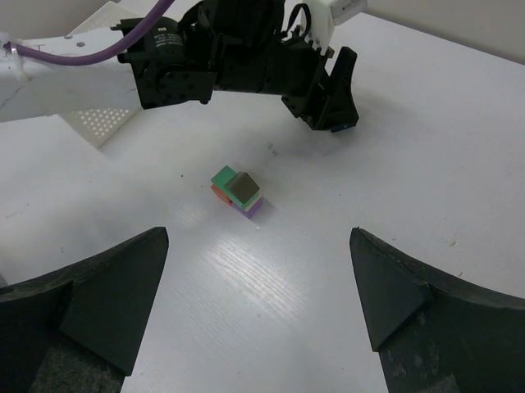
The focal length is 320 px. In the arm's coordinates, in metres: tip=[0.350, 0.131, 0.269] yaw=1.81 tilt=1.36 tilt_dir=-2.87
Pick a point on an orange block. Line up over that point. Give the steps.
Orange block: pixel (216, 188)
Spot straight below the gripper: (302, 310)
Gap right in the picture ≈ -0.105 m
Gap up in the picture ≈ 0.151 m
Picture right, in the arm's axes = (cos(yaw), sin(yaw)) = (cos(1.81), sin(1.81)) = (-0.237, 0.972)
Picture up, in the arm's axes = (-sin(yaw), cos(yaw)) = (-0.972, -0.237)
Move = gap right × picture right + gap up × picture up = -0.105 × (-0.237, 0.972) + 0.151 × (-0.972, -0.237) = (-0.122, -0.138) m
New position = tip + move = (0.350, 0.131) + (-0.122, -0.138) = (0.228, -0.007) m
Length of the move = √((-0.122)² + (-0.138)²) = 0.184 m
Lined up before the move (within 0.02 m)? 0.184 ≥ 0.02, so no
